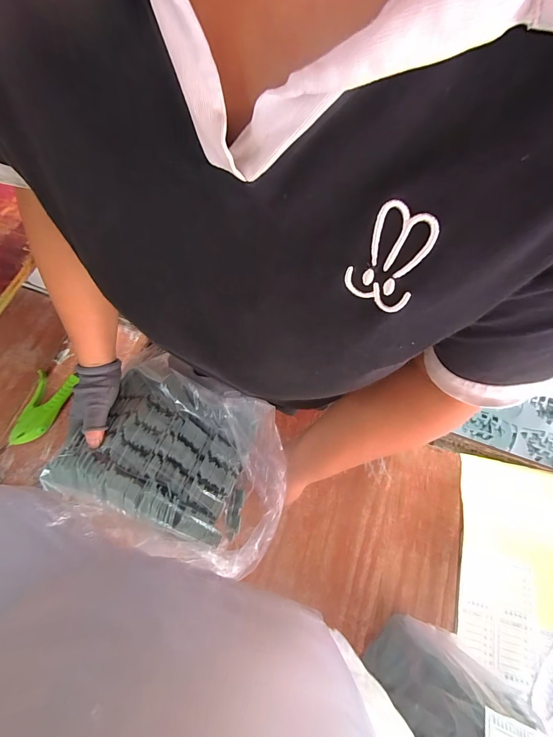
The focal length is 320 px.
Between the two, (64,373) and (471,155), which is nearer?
(471,155)

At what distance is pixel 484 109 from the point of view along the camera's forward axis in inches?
3.83

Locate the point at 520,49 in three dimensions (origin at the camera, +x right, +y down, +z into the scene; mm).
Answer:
(65, -85, 86)

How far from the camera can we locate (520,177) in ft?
0.336

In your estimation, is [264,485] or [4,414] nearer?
[264,485]

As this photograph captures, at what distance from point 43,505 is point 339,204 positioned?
212 millimetres

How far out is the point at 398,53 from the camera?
0.087 m

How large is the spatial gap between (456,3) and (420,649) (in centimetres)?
51.3

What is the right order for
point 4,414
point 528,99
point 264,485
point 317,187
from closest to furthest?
point 528,99
point 317,187
point 264,485
point 4,414

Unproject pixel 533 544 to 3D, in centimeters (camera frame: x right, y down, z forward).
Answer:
(37.0, 25.3, 46.4)

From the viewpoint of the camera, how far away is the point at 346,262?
0.465ft

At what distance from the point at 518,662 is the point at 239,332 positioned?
0.562 meters

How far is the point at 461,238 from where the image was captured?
0.387ft

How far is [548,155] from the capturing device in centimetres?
9.6

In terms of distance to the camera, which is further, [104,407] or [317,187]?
[104,407]

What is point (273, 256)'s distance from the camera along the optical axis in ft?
0.504

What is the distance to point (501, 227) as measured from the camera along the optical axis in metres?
0.112

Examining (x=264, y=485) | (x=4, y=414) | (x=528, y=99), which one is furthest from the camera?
(x=4, y=414)

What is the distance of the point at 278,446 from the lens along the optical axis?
1.238ft

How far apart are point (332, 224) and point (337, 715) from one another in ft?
0.713

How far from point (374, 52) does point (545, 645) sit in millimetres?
634

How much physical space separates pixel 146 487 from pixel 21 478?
270 mm

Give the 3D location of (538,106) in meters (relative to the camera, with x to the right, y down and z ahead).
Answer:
(0.074, -0.074, 0.091)
